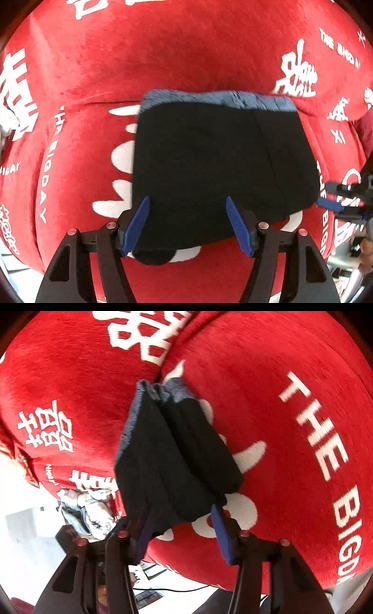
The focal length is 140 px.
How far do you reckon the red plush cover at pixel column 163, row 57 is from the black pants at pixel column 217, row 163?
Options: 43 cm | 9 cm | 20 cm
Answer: 20 cm
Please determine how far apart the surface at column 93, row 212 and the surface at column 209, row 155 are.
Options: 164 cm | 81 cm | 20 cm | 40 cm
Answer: 20 cm
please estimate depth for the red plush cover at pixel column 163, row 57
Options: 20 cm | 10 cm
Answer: 20 cm
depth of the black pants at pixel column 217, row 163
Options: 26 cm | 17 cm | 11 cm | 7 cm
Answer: 17 cm
